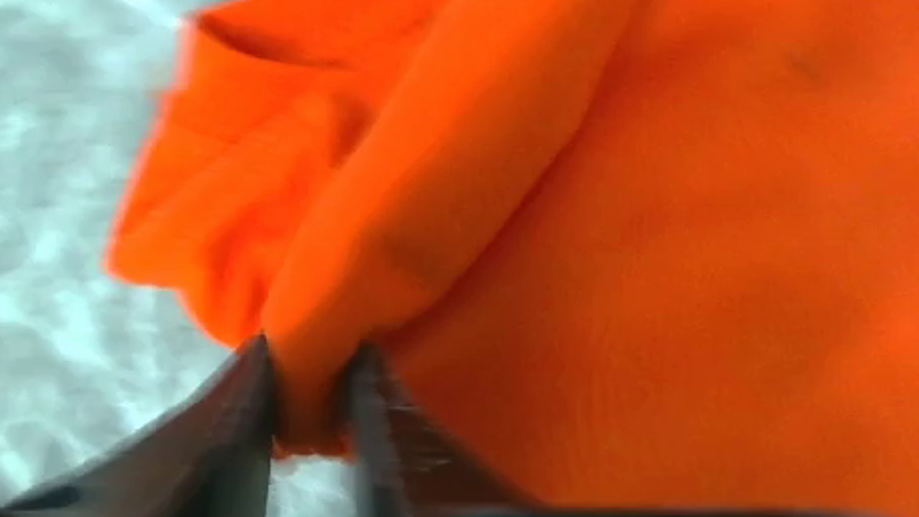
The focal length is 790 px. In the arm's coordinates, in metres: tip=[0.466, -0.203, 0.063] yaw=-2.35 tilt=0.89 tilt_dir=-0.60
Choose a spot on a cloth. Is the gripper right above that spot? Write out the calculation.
Cloth: at (613, 133)
Going straight down, the gripper lands at: (314, 356)
Offset right in the image ≈ 0.057 m
Offset up in the image ≈ 0.046 m
Image right, in the arm's axes = (cos(yaw), sin(yaw)) = (cos(-2.35), sin(-2.35)) = (-0.703, -0.711)
Image up, in the arm's axes = (-sin(yaw), cos(yaw)) = (0.711, -0.703)
Move = offset right · image right + offset up · image up = 0.057 · (-0.703, -0.711) + 0.046 · (0.711, -0.703) = (-0.007, -0.073) m
New position = tip + move = (0.466, -0.203) + (-0.007, -0.073) = (0.459, -0.276) m
Length of the move = √((-0.007)² + (-0.073)²) = 0.073 m
Lined up (within 0.02 m)? 0.073 ≥ 0.02, so no
